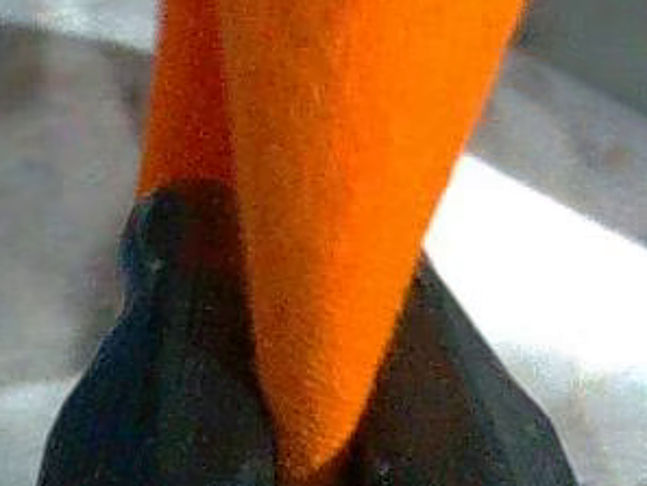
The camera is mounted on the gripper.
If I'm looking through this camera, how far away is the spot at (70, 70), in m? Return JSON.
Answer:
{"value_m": 0.793}
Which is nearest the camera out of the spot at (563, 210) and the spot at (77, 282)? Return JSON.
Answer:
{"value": "spot at (77, 282)"}
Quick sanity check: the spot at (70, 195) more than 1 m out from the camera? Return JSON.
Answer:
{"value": false}
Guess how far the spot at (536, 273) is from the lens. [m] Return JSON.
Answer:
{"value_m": 0.834}
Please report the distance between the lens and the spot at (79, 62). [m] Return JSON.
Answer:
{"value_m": 0.798}
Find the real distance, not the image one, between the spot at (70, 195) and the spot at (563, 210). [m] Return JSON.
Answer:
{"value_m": 0.457}
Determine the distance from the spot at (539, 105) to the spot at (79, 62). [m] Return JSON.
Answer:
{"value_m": 0.450}
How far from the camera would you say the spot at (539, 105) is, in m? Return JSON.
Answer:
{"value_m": 0.898}
